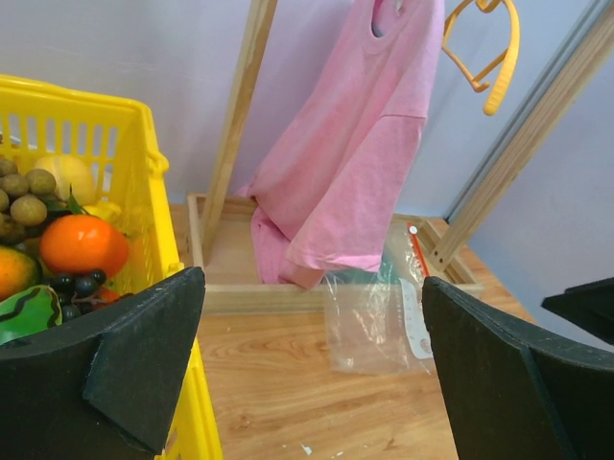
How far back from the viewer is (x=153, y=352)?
0.343 feet

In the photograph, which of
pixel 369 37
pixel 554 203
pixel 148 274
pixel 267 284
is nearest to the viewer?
pixel 148 274

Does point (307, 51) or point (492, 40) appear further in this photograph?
point (492, 40)

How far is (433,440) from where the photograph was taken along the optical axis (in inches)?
20.13

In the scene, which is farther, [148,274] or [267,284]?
[267,284]

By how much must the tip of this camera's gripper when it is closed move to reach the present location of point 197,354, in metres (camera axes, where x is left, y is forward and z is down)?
(0.069, 0.075, 0.054)

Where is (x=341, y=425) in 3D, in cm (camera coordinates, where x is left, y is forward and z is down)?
(-3.6, 48.2, 24.9)

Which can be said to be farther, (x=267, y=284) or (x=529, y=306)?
(x=529, y=306)

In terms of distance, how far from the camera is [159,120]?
0.621 m

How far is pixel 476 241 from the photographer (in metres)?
1.027

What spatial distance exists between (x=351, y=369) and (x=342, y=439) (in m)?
0.106

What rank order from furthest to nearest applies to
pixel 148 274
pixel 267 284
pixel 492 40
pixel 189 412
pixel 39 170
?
pixel 492 40
pixel 267 284
pixel 39 170
pixel 148 274
pixel 189 412

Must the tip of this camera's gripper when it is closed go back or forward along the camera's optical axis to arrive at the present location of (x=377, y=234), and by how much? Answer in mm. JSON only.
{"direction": "forward", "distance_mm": 259}

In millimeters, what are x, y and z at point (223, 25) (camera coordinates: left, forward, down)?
(136, 561, -315)

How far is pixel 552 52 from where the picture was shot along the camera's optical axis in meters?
0.828

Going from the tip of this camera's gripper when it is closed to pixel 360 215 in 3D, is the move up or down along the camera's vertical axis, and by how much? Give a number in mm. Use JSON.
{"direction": "up", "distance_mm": 37}

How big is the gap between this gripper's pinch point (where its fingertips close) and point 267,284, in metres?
0.472

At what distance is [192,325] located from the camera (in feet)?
0.455

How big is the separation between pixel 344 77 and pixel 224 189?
0.220 m

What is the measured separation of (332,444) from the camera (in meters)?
0.460

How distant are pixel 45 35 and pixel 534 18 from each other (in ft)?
2.843

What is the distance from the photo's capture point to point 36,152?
429 mm

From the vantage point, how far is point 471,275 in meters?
0.777

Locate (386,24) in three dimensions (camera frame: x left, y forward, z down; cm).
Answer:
(-8.5, 42.9, -24.2)

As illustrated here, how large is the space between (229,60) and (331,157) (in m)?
0.244

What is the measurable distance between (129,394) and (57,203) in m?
0.380

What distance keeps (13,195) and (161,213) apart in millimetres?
165
